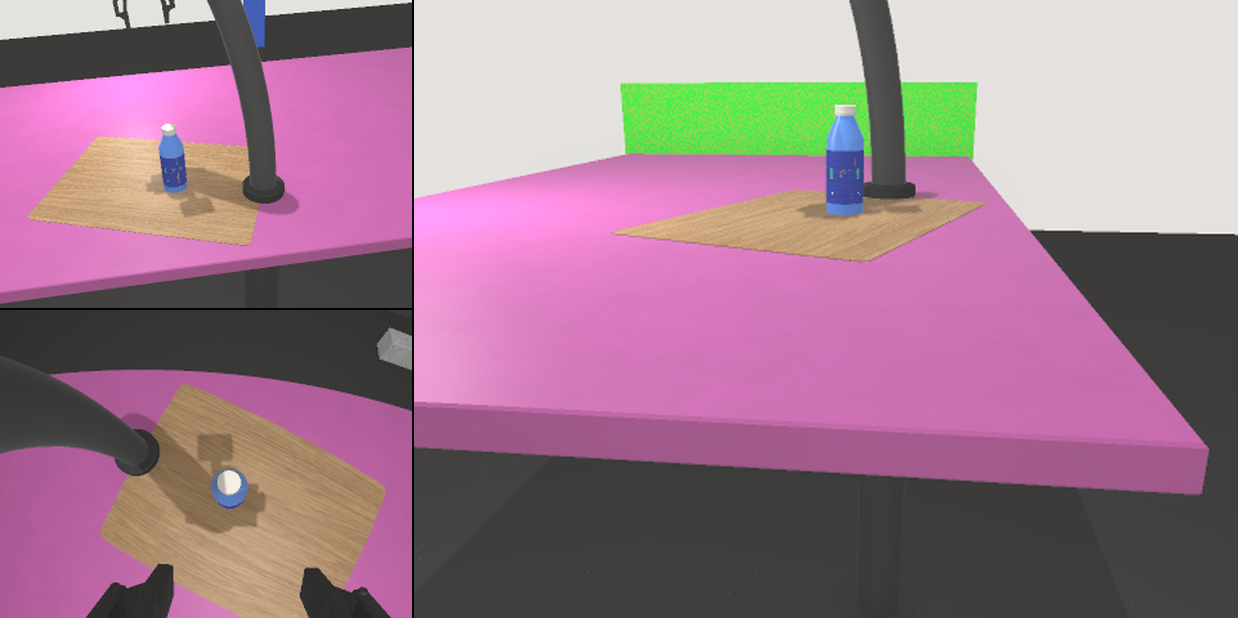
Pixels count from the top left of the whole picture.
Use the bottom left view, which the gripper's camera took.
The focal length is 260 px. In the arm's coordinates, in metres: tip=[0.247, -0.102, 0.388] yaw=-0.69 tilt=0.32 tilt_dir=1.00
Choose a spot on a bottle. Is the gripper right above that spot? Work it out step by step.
Bottle: pixel (229, 486)
Spot straight below the gripper: (234, 539)
Error right in the picture ~ -0.010 m
Error up in the picture ~ 0.076 m
Picture right, in the arm's axes = (cos(yaw), sin(yaw)) = (cos(-0.69), sin(-0.69)) = (0.771, -0.637)
Picture up, in the arm's axes = (-sin(yaw), cos(yaw)) = (0.637, 0.771)
Move = error right * picture right + error up * picture up = -0.010 * (0.771, -0.637) + 0.076 * (0.637, 0.771) = (0.041, 0.065) m
Goal = tip + move = (0.247, -0.102) + (0.041, 0.065) = (0.288, -0.037) m
Length of the move = sqrt(0.041**2 + 0.065**2) = 0.077 m
Lined up (within 0.02 m)? 0.077 >= 0.02, so no
